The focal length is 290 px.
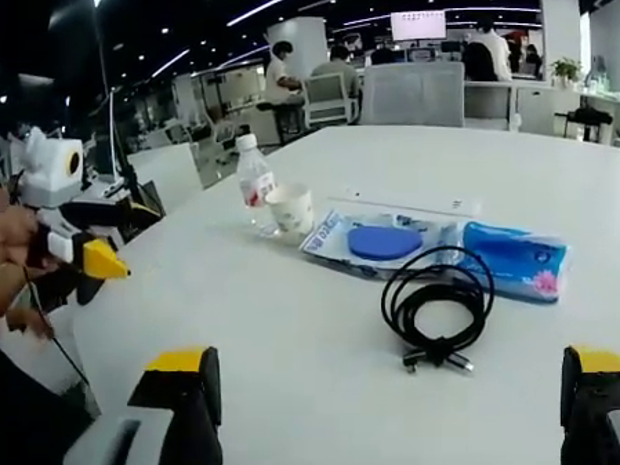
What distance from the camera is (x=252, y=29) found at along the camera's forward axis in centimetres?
520.0

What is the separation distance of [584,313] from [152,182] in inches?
91.88

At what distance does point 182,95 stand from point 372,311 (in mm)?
6359

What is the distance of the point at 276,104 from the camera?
12.069 feet

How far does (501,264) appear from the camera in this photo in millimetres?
292

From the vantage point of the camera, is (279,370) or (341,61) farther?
(341,61)

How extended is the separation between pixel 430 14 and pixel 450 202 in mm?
3124

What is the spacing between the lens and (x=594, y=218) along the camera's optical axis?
32.9cm

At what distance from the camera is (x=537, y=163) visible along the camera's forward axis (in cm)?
55.4

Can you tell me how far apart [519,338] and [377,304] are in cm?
17.1

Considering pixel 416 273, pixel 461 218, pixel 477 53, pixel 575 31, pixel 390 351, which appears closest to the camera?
pixel 390 351

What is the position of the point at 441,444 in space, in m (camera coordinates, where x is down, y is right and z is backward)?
(0.181, 0.095, -0.179)

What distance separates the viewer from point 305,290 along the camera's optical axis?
0.391 metres

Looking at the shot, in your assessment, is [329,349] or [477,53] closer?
[329,349]

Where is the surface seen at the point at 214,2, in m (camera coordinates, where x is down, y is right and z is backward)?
(-3.726, -1.922, -3.614)

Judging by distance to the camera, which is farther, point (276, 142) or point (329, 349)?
point (276, 142)

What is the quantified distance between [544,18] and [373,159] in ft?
17.321

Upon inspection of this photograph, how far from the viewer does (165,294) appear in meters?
0.460

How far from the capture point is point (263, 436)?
228 millimetres

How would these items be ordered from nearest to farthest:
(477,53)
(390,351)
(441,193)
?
1. (390,351)
2. (441,193)
3. (477,53)

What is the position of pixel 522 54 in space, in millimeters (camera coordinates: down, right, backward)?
(-3165, 3454, -3354)

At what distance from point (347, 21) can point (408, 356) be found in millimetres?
6550

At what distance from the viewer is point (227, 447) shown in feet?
0.729
